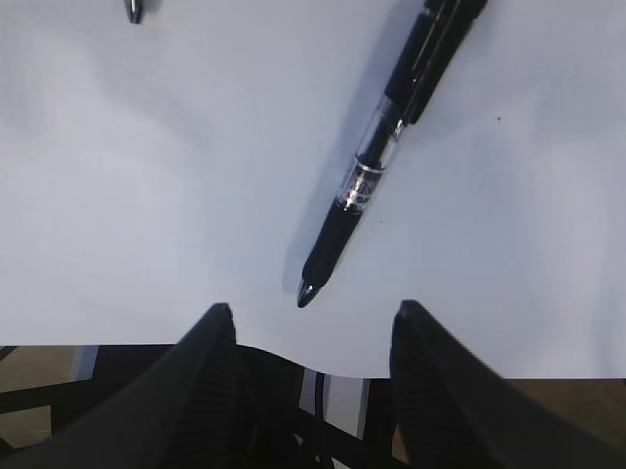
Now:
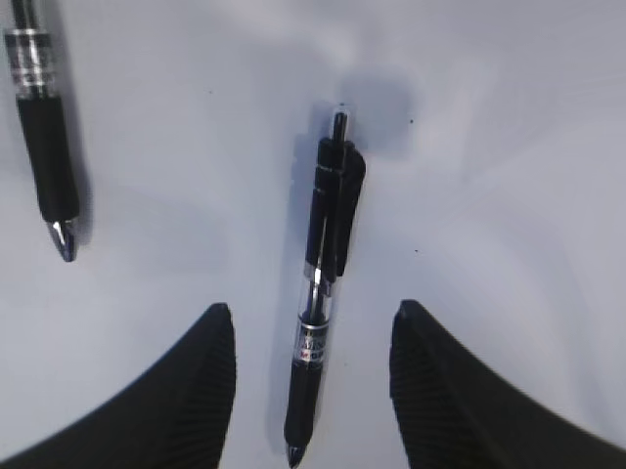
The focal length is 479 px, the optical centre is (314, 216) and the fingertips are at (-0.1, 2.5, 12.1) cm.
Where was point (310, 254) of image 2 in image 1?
[392, 87]
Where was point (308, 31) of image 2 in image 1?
out of view
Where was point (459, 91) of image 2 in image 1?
out of view
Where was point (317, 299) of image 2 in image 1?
[382, 141]
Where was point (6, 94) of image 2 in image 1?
out of view
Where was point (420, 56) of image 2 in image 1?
out of view
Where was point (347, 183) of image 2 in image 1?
[461, 12]
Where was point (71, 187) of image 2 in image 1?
out of view
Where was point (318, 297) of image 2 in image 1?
[384, 139]
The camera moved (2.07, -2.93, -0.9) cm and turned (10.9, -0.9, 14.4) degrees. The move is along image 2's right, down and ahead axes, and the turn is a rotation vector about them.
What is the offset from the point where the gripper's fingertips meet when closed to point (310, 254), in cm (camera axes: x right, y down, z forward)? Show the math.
Match in image 1: (392, 87)
Lens distortion: small
Without the rotation = (392, 87) rotated by (-10.9, 0.9, -14.4) degrees = (375, 164)
Parallax in y = 164 - 254 = -90 px
Pixels from centre = 164 - 216 = -52 px
Depth = (focal length × move down - pixels from centre × move ahead) / parallax = (479 × (-2.93) - (-52) × (-0.9)) / (-90) = (-1403.47 - 46.8) / (-90) = -1450.27 / (-90) = 16.1 cm
Right of the camera = (x - centre x) × depth / focal length = (310 - 314) × 16.1 / 479 = -0.1 cm
Down from the camera = (y - centre y) × depth / focal length = (254 - 216) × 16.1 / 479 = 1.3 cm
From the fingertips = (right, down, depth) - fingertips = (-0.1, 1.3, 16.1) - (-0.1, 2.5, 12.1) = (0.0, -1.2, 4.0) cm
Is that point where the fingertips would close? no
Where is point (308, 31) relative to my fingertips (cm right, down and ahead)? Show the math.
Match in image 1: out of view, so can't triangulate
Depth ≈ 14.5 cm
Right of the camera = (x - centre x) × depth / focal length = (308 - 314) × 14.5 / 479 = -0.2 cm
Down from the camera = (y - centre y) × depth / focal length = (31 - 216) × 14.5 / 479 = -5.6 cm
From the fingertips = (right, down, depth) - fingertips = (-0.2, -5.6, 14.5) - (-0.1, 2.5, 12.1) = (-0.1, -8.1, 2.4) cm
Is that point where the fingertips would close? no
